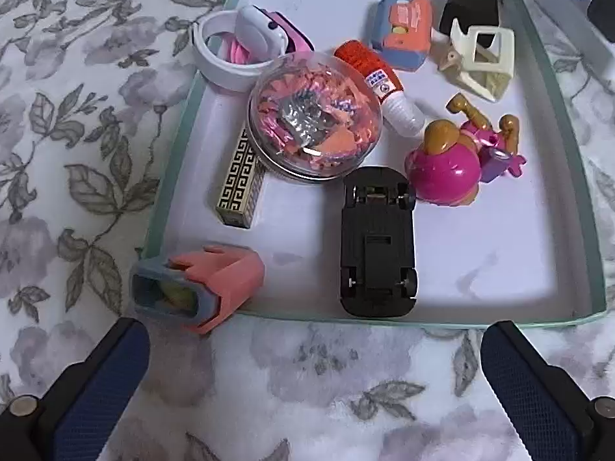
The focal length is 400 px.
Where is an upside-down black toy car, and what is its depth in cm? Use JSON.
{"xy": [377, 244], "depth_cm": 17.7}
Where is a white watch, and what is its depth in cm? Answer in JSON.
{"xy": [248, 41], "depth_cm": 23.2}
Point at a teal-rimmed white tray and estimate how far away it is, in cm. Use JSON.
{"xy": [558, 136], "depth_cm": 21.6}
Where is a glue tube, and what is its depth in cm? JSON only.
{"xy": [379, 86], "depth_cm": 22.6}
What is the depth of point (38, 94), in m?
0.271
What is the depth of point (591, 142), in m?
0.233
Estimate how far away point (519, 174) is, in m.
0.208
